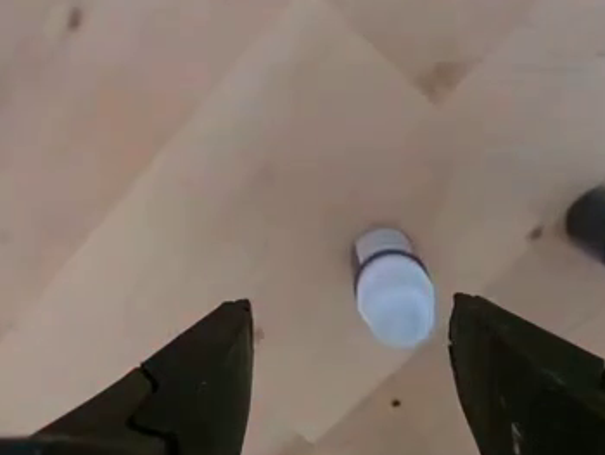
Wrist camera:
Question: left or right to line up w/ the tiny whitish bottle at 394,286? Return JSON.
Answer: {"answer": "right"}

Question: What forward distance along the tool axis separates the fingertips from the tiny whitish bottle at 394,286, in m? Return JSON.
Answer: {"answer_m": 0.02}

